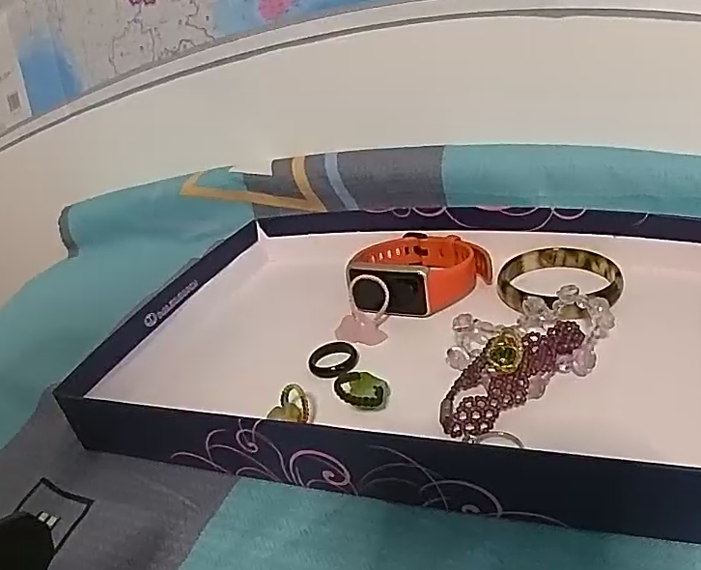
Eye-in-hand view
1. Tell me how far into the scene the point at [664, 85] sits, measured from the camera.
32.2 centimeters
2. Is the point at [537, 347] nearer the camera than the point at [552, 45], or is it the reverse?
the point at [537, 347]
3. Which is closest to the camera between the point at [32, 378] and the point at [501, 287]?
the point at [501, 287]
